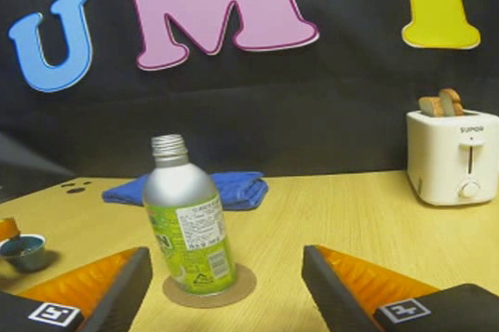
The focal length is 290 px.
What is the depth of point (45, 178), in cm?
70.5
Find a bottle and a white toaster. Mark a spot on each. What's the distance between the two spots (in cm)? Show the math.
Bottle: at (189, 228), depth ≈ 23.6 cm
White toaster: at (453, 155), depth ≈ 29.8 cm
Offset in the image plane ≈ 33.3 cm
Depth offset = 29.8 − 23.6 = 6.2 cm
Total distance = √(offset in the image plane² + depth offset²) = √(33.3² + 6.2²) = 33.9 cm
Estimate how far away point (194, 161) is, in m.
0.67
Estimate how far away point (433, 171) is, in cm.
32.9
